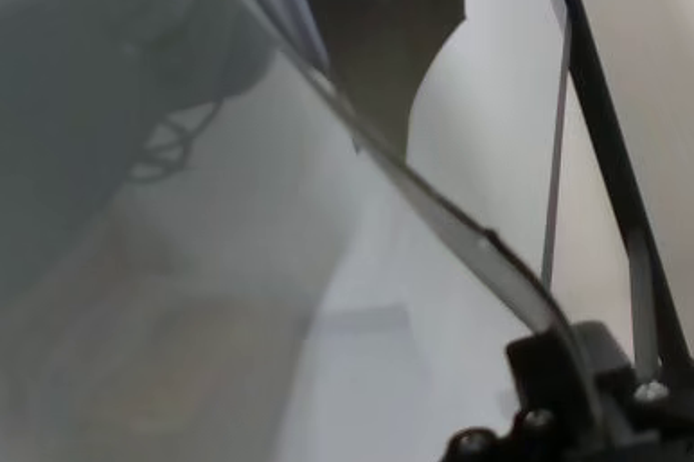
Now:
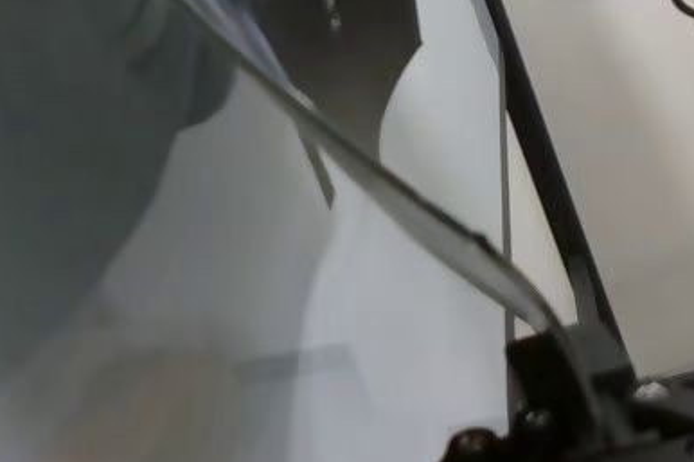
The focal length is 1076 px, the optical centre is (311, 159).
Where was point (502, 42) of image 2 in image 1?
[571, 11]
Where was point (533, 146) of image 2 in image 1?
[596, 119]
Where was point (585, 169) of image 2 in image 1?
[649, 145]
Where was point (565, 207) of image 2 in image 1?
[626, 182]
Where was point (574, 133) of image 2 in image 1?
[640, 109]
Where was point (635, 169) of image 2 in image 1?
out of view
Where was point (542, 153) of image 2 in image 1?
[605, 127]
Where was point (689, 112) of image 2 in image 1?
out of view
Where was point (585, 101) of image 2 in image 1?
[653, 77]
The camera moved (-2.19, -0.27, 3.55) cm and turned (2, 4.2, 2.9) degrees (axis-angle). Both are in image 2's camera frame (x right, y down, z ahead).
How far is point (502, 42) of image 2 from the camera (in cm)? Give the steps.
Match in image 1: (571, 11)
Lens distortion: small
Without the rotation = (571, 11) rotated by (-2, -4.2, -2.9) degrees = (481, 40)
Shift in x = 481 - 502 = -21 px
Pixels from centre = 481 - 311 = 170 px
Depth = (focal length * move right - pixels from centre * move ahead) / shift = (1076 * (-2.19) - 170 * 3.55) / (-21) = (-2356.44 - 603.5) / (-21) = -2959.94 / (-21) = 140.9 cm
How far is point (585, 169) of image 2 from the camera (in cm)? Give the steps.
Match in image 1: (649, 145)
Lens distortion: small
Without the rotation = (649, 145) rotated by (-2, -4.2, -2.9) degrees = (564, 168)
Shift in x = 564 - 585 = -21 px
Pixels from centre = 564 - 311 = 253 px
Depth = (focal length * move right - pixels from centre * move ahead) / shift = (1076 * (-2.19) - 253 * 3.55) / (-21) = (-2356.44 - 898.15) / (-21) = -3254.59 / (-21) = 155.0 cm
